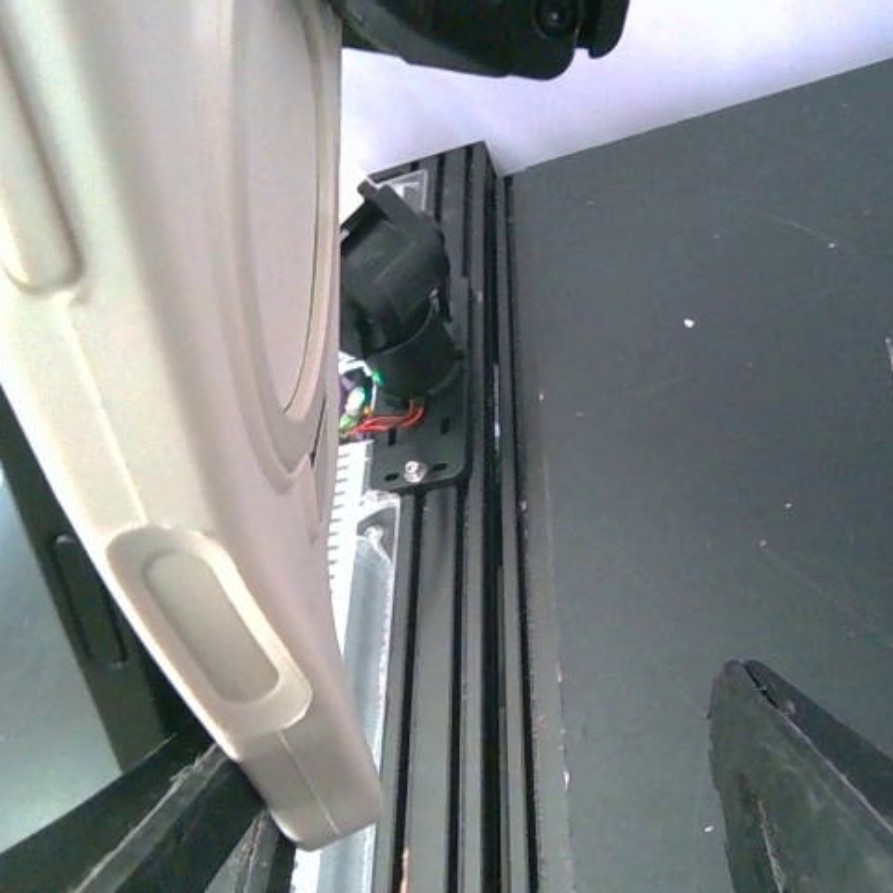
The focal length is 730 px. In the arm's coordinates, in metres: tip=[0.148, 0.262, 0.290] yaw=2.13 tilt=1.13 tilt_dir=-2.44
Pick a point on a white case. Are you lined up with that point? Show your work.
White case: at (123, 159)
Going straight down, the gripper lands: below the image
Gap right in the image ≈ -0.005 m
Gap up in the image ≈ 0.011 m
Image right, in the arm's axes = (cos(yaw), sin(yaw)) = (cos(2.13), sin(2.13)) = (-0.531, 0.848)
Image up, in the arm's axes = (-sin(yaw), cos(yaw)) = (-0.848, -0.531)
Move = gap right × image right + gap up × image up = -0.005 × (-0.531, 0.848) + 0.011 × (-0.848, -0.531) = (-0.007, -0.010) m
New position = tip + move = (0.148, 0.262) + (-0.007, -0.010) = (0.141, 0.252) m
Distance to move = √((-0.007)² + (-0.010)²) = 0.012 m
Lined up (within 0.02 m)? 0.012 < 0.02, so yes
